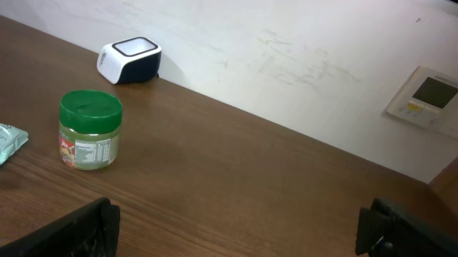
Suppose a fan blew on the green packet near 13,135 from the side that faces the centre of the picture. Which way would it get pushed, right or left?
A) left
B) right
A
A mislabeled point sits on the green packet near 13,135 although it was supposed to mark the jar. Is the mistake an offset to the right or left?
A) left
B) right
A
From the camera's view, if a tape measure were pulled out from the jar to reach the gripper, which way would it extend, left or right?
A) left
B) right
B
